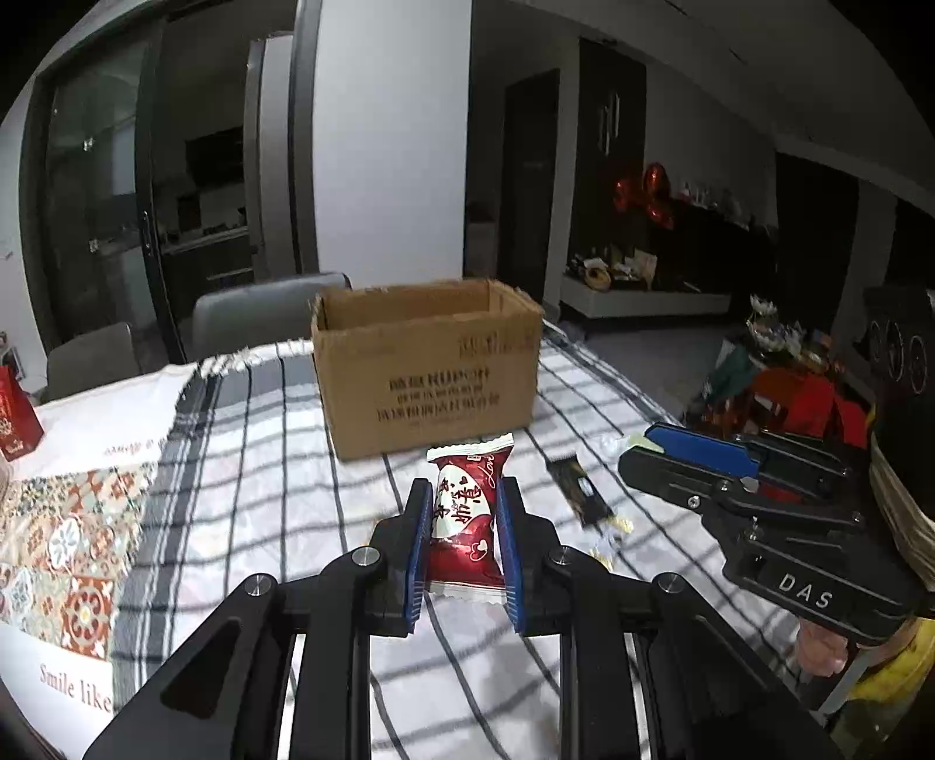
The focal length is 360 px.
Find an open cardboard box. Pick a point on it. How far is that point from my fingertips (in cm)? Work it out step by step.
Where the fingertips would meet: at (462, 491), depth ≈ 13.1 cm
Open cardboard box: at (430, 380), depth ≈ 35.5 cm
Forward = object depth − fingertip depth = 35.5 − 13.1 = 22.4 cm
Right of the fingertips ≈ -3.2 cm
Down from the fingertips ≈ -5.1 cm
Distance = √(forward² + right² + down²) = √(22.4² + (-3.2)² + (-5.1)²) = 23.2 cm
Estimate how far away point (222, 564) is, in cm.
25.3
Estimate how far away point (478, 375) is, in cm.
36.9
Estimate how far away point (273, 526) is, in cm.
30.0
